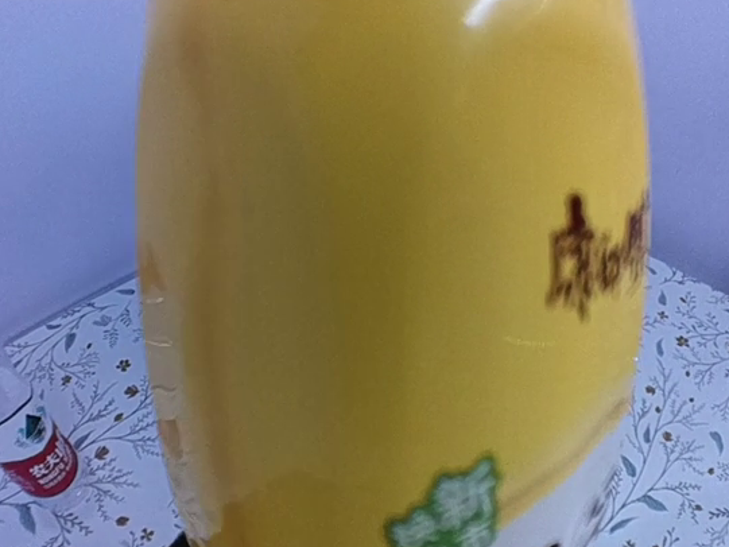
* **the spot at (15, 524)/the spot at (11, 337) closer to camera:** the spot at (15, 524)
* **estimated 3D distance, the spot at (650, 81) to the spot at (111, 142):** 0.710 meters
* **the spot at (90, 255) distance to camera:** 0.527 meters
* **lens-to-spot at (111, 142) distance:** 0.485 meters
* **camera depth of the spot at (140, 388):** 0.415 meters
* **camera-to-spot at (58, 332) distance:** 0.473 meters
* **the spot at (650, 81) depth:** 0.510 meters
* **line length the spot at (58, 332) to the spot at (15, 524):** 0.251 meters
